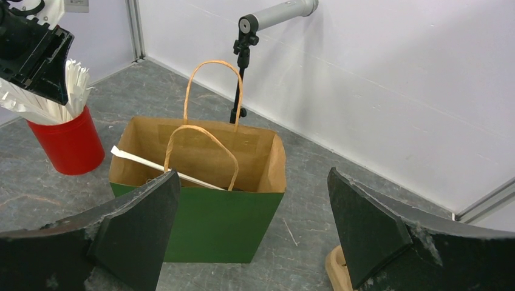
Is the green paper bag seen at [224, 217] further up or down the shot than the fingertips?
down

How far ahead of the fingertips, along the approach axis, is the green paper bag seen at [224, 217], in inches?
2.9in

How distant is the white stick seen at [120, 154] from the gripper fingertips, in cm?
24.0cm

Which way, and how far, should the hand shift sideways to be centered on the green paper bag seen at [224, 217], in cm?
left: 4.3cm

